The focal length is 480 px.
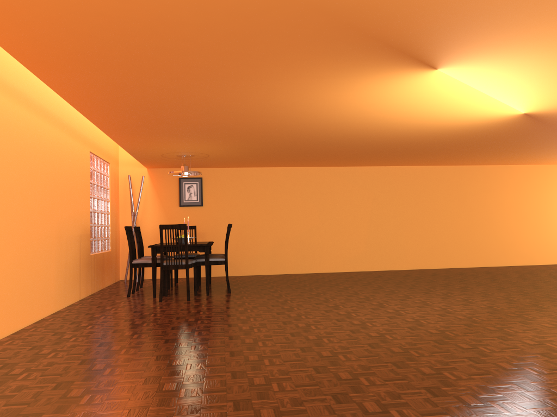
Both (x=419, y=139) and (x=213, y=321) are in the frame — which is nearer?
(x=213, y=321)

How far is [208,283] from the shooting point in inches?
211

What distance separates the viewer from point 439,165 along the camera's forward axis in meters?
8.06

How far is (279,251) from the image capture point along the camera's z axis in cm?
768

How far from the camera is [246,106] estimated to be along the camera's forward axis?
3.87 m

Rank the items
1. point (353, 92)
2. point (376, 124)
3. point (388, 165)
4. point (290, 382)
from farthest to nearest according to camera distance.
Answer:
point (388, 165) > point (376, 124) > point (353, 92) > point (290, 382)

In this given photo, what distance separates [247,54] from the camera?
107 inches

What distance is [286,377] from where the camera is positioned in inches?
92.8

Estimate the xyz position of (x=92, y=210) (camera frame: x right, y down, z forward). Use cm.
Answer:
(-230, 3, 596)

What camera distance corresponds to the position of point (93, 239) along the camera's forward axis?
234 inches

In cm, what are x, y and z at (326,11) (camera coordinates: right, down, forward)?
(22, -90, 220)

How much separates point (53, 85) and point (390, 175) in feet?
19.1

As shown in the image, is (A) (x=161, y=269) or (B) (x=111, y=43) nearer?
(B) (x=111, y=43)

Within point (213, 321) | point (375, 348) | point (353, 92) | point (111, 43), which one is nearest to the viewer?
point (111, 43)

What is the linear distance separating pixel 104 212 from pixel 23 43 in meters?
4.23

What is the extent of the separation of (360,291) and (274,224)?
8.41 feet

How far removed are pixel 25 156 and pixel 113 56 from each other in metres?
1.67

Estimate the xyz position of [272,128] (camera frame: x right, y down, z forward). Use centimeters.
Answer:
(-6, -79, 474)

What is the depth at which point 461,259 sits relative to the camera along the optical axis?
8.04m

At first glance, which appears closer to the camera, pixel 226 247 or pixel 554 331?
pixel 554 331

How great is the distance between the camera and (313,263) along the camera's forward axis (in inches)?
305

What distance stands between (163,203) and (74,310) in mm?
3111

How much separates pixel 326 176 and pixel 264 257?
1648 mm
